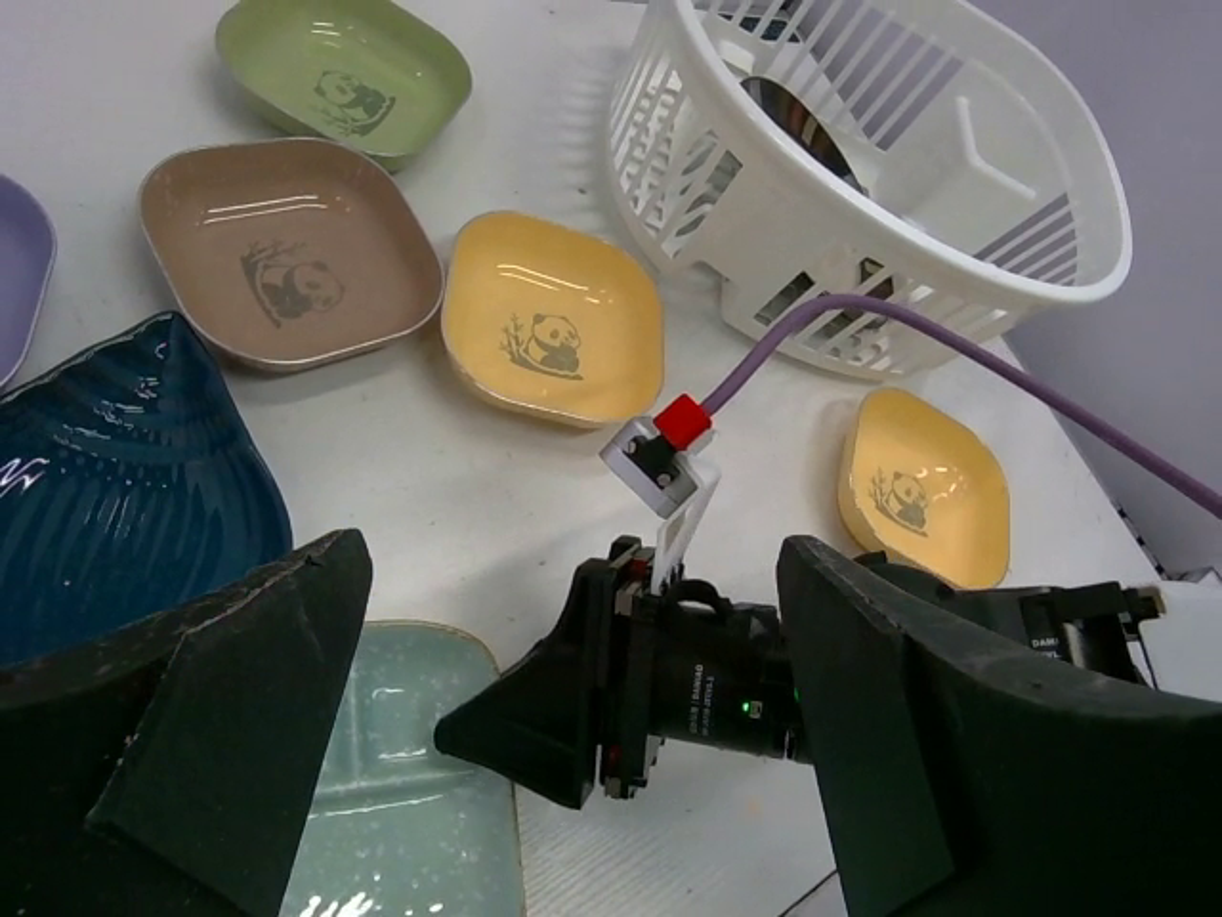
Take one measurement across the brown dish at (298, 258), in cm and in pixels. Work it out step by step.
Actual span ≈ 14.2 cm
Edges: (179, 299), (399, 193)
Span in pixels = √((399 − 179)² + (299 − 193)²) = 244 px
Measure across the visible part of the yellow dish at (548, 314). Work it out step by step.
Actual span ≈ 14.2 cm
Edges: (446, 293), (661, 349)
Span in pixels = √((661 − 446)² + (349 − 293)²) = 222 px
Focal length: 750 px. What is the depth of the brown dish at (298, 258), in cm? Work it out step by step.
Depth = focal length × actual span ÷ span in pixels = 750 × 14.2 ÷ 244 = 43.6 cm
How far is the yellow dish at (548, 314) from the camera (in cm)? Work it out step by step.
Depth = focal length × actual span ÷ span in pixels = 750 × 14.2 ÷ 222 = 48.0 cm
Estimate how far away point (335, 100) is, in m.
0.507
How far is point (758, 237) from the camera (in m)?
0.475
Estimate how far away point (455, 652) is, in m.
0.373
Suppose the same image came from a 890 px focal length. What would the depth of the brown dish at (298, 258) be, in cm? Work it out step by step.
Depth = focal length × actual span ÷ span in pixels = 890 × 14.2 ÷ 244 = 51.8 cm
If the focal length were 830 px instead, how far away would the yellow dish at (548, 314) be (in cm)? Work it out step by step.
Depth = focal length × actual span ÷ span in pixels = 830 × 14.2 ÷ 222 = 53.1 cm
